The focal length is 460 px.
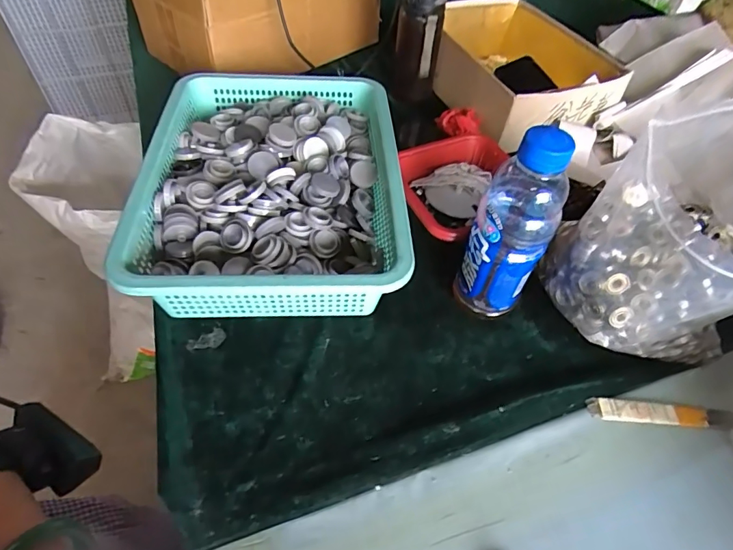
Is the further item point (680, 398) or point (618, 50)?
point (618, 50)

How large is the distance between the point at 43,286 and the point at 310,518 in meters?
1.253

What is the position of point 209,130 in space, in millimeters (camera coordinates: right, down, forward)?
(-194, -179, 568)

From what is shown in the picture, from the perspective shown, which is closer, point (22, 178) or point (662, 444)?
point (662, 444)

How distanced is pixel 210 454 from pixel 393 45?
0.650m

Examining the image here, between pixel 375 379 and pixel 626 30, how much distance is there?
0.778 metres

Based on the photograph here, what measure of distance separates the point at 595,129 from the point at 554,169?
0.420 meters

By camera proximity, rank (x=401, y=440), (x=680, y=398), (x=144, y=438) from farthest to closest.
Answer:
(x=144, y=438), (x=680, y=398), (x=401, y=440)

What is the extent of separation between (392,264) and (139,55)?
0.746 meters

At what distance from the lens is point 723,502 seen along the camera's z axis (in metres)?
0.391

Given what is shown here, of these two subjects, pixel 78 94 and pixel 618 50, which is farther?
pixel 78 94

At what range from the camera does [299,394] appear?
427mm

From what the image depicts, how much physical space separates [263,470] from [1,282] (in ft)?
4.275

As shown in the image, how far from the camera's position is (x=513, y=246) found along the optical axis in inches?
15.91

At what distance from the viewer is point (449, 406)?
0.426m

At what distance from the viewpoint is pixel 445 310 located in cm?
50.3

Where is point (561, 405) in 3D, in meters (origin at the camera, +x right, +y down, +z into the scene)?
(0.185, 0.123, 0.434)

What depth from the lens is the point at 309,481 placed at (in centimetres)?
38.0

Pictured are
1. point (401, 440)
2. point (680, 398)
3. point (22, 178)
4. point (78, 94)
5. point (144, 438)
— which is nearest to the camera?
point (401, 440)

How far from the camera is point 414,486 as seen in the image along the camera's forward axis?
1.259 feet

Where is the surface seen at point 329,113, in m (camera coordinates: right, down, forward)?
(-0.048, -0.211, 0.601)

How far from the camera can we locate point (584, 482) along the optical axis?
399 millimetres

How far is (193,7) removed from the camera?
2.159ft
